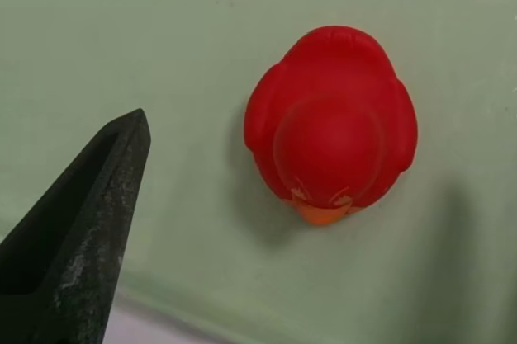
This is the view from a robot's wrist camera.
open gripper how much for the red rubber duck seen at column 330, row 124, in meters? It measures about 0.045 m.
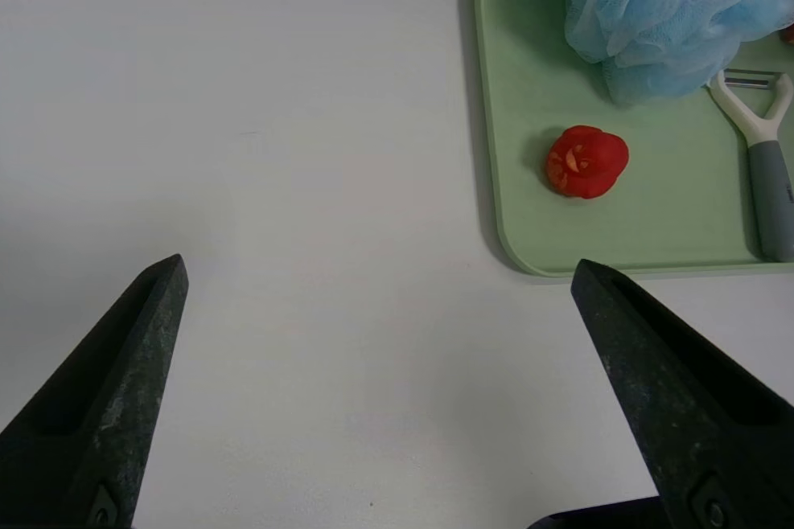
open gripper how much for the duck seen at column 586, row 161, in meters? It measures about 0.045 m.
